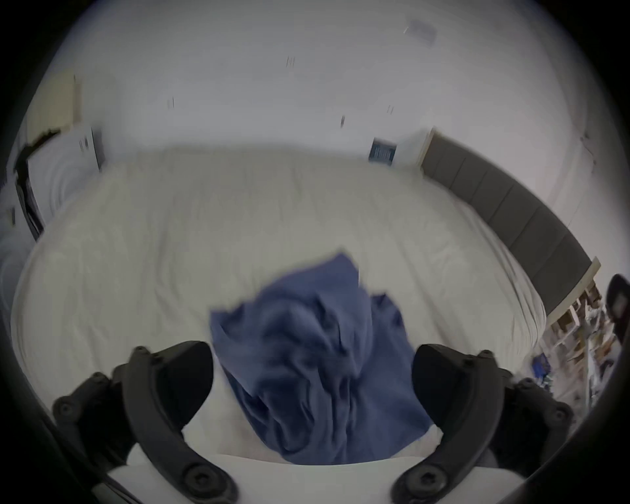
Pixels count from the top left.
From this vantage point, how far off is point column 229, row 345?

0.184 metres

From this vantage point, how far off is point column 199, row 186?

0.435 metres

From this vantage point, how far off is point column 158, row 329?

0.184 metres

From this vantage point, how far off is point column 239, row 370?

0.169 metres

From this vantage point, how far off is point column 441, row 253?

0.440 metres

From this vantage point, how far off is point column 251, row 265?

0.297 metres

